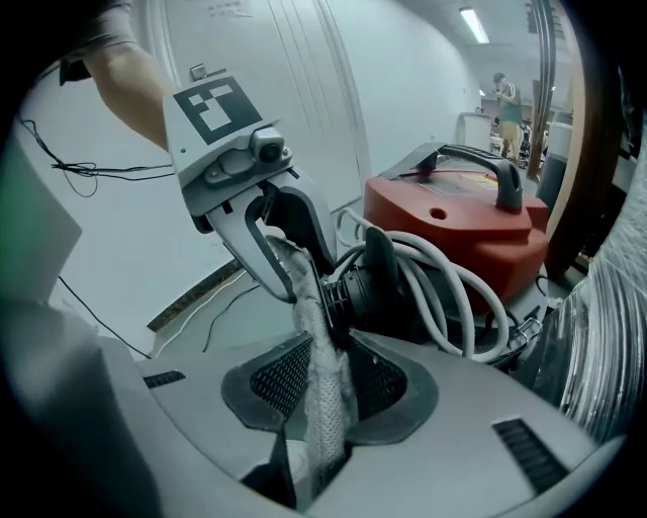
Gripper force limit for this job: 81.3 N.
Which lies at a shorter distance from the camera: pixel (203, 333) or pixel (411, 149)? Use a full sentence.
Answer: Pixel (203, 333) and pixel (411, 149) differ in depth, and the closer of them is pixel (203, 333).
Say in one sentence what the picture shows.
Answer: The picture shows a gripper with a black-and-white marker near a strip of grey material, with a red machine and a coiled cable behind it in a white-walled room.
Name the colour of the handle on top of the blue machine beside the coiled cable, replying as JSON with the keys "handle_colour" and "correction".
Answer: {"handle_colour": "black", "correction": "The machine beside the coiled cable is red, not blue."}
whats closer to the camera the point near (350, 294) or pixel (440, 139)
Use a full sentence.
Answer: From the camera's viewpoint, the closer of the point near (350, 294) and pixel (440, 139) is the point near (350, 294).
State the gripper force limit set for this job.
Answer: The gripper force limit is 81.3 N.
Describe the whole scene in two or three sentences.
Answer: A wide-angle view looks past the gripper's pale body and dark jaws, which are around a strip of grey fabric-like material, toward another handheld gripper with a black-and-white square marker. Behind them is a red machine with a black handle and a coiled pale cable, in a room with white walls. A person stands in the background on the right, near a ceiling light.
